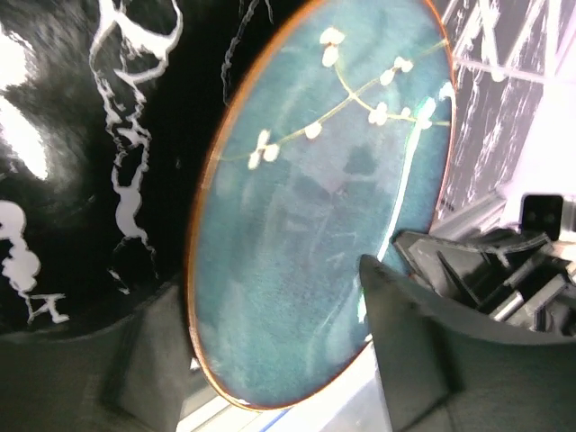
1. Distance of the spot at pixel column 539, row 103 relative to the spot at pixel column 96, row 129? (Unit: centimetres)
73.6 centimetres
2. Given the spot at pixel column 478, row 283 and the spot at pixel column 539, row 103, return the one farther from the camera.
the spot at pixel column 539, row 103
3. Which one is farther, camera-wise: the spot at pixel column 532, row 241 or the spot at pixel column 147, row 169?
I'd go with the spot at pixel column 532, row 241.
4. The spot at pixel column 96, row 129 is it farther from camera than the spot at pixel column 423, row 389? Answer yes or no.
Yes
